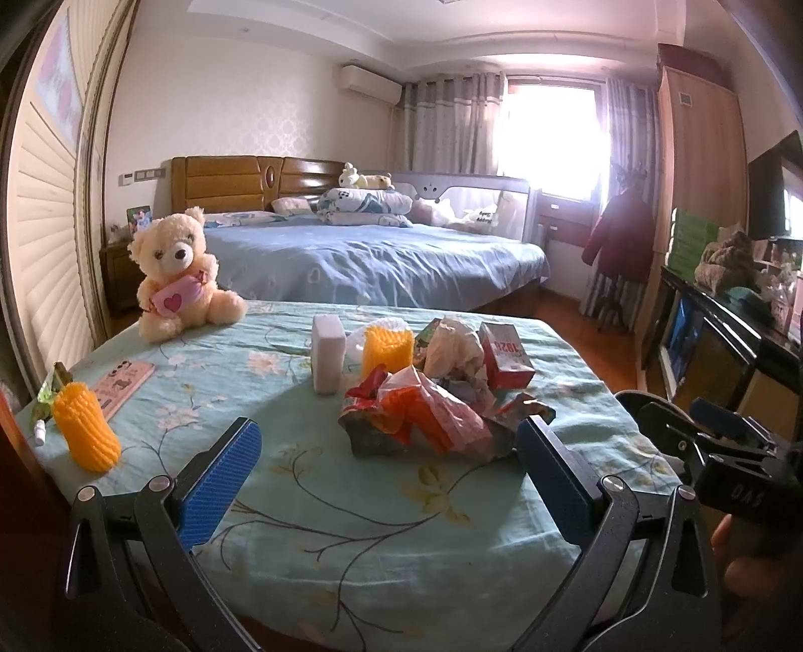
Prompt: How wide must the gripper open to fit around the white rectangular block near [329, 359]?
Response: It's about 1.4 inches across.

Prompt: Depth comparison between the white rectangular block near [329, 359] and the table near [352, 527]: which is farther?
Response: I think the white rectangular block.

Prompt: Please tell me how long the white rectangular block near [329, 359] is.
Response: It measures roughly 3.6 inches.

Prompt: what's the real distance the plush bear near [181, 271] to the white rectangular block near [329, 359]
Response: Best guess: 11.9 inches.

